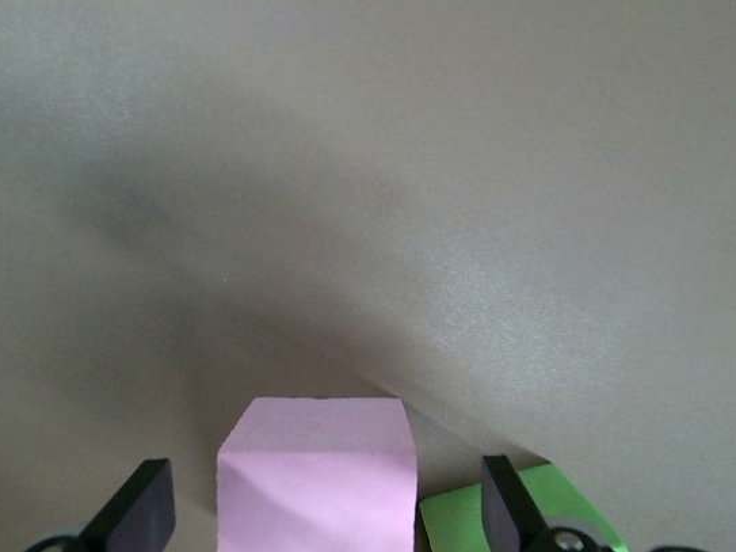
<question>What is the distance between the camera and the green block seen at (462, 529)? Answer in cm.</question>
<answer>19.7</answer>
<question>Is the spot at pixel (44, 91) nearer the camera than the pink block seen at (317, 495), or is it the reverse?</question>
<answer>pink block seen at (317, 495)</answer>
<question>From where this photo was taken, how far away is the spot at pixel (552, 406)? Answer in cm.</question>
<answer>22.7</answer>
